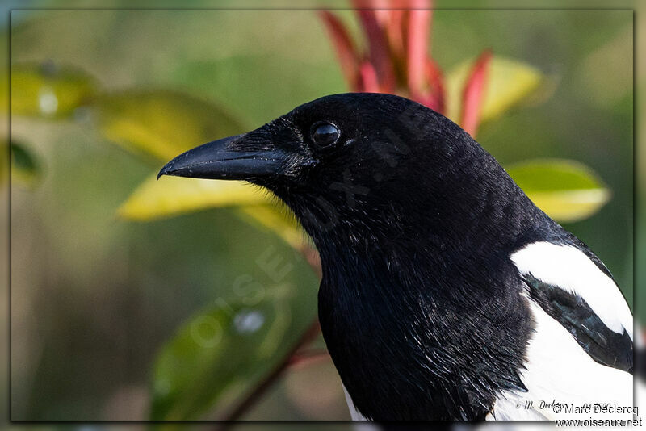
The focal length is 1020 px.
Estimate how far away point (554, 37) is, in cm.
40.3
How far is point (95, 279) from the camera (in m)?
0.441
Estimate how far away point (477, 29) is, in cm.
40.6
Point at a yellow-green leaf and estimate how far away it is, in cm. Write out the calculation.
Position in the image: (228, 350)
Endpoints: (151, 412), (312, 289)
Span in pixels = sqrt((312 - 151)^2 + (412 - 289)^2) = 203 px
Actual span ≈ 6.0 cm
Distance from the camera = focal length * actual span / span in pixels = 1020 * 6.0 / 203 = 30.1 cm
